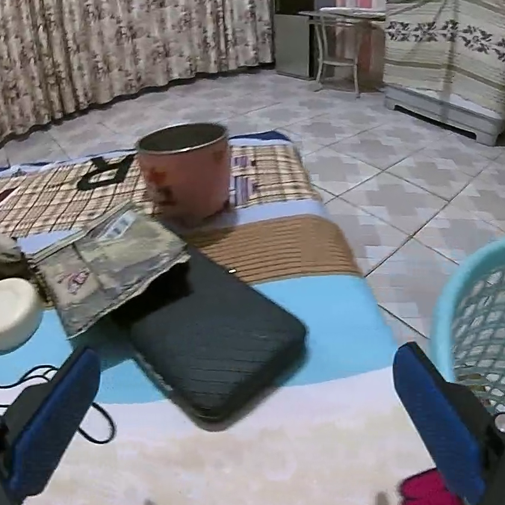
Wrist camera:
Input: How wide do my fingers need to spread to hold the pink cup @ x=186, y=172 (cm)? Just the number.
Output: 7.0
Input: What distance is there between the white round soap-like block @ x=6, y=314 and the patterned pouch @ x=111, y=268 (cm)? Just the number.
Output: 8.6
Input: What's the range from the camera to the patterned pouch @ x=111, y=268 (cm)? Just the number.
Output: 22.7
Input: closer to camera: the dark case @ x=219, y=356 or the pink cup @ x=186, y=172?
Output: dark case
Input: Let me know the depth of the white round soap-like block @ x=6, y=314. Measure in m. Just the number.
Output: 0.213
